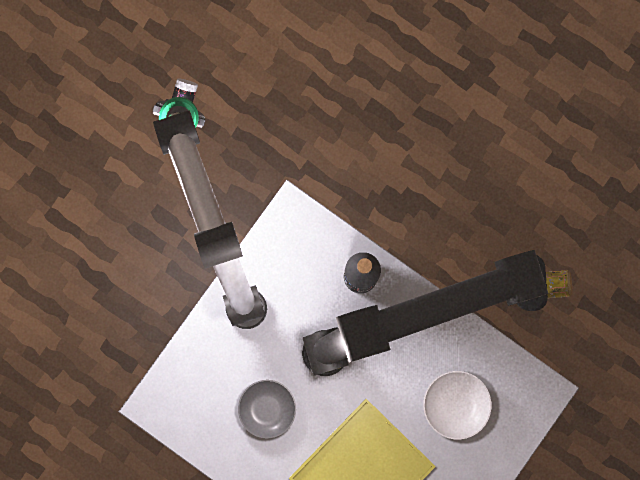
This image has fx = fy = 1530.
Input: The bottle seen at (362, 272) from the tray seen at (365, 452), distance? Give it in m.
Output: 0.48
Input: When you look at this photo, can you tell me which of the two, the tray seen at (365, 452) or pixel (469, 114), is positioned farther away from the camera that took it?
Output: pixel (469, 114)
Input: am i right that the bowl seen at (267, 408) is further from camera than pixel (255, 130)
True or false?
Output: false
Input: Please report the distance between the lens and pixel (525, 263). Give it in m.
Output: 2.77
